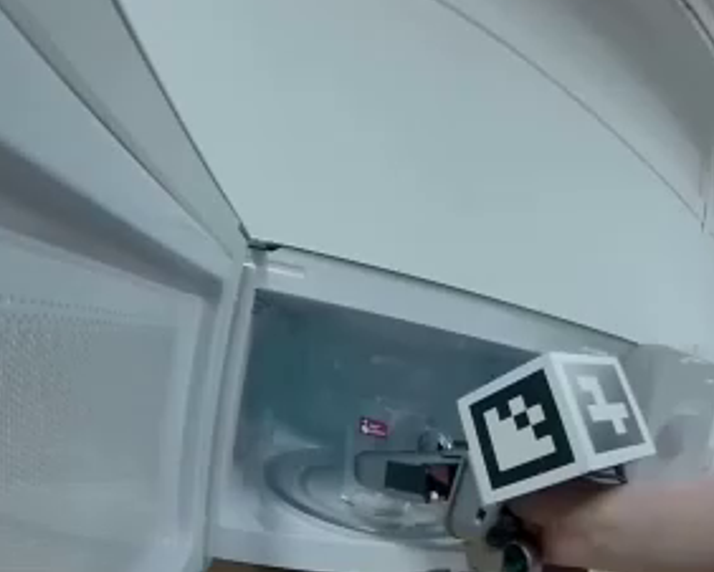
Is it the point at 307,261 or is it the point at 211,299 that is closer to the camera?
the point at 211,299

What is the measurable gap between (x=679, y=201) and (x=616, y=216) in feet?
2.275

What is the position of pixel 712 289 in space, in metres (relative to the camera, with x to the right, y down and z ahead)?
(2.188, -0.107, 1.789)

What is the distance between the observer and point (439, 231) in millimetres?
1148

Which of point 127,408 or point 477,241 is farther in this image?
point 477,241

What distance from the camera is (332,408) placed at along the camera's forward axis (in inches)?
20.83

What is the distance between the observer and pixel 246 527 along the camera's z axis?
0.255 m

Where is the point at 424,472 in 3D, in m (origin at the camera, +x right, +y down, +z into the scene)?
(0.040, 0.118, 0.221)

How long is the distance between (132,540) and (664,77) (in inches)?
110.35

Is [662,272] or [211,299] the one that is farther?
[662,272]

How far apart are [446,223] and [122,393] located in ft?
3.619

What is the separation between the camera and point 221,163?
96.5 centimetres

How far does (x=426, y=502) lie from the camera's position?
0.704 ft

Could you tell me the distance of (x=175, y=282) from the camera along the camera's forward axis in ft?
0.579

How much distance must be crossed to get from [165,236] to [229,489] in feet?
0.806

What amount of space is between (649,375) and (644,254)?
5.581 feet

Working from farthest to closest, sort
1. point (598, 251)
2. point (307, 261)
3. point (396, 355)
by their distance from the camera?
point (598, 251), point (396, 355), point (307, 261)

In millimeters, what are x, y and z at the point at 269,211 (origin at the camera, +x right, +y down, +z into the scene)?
(-217, -186, 992)

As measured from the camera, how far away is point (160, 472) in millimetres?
185

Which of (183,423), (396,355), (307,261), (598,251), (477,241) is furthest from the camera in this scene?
(598,251)

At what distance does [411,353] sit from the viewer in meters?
0.539

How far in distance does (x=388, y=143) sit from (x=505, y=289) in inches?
23.00

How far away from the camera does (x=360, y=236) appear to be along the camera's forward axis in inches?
41.91
